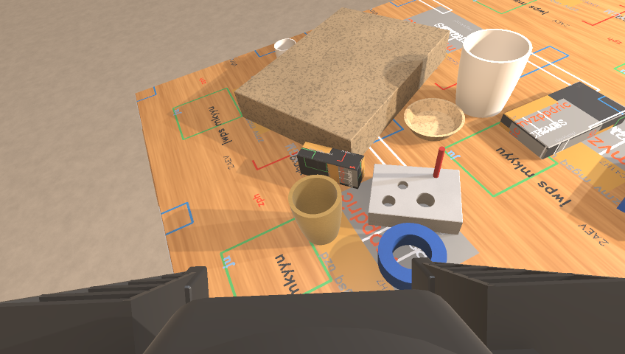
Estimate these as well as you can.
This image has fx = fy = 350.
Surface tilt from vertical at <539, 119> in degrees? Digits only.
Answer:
90
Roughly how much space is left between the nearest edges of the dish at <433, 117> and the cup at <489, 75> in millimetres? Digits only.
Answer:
8
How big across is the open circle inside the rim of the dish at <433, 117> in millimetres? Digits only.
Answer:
60
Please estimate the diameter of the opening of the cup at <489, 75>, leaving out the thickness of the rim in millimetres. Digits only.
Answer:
60
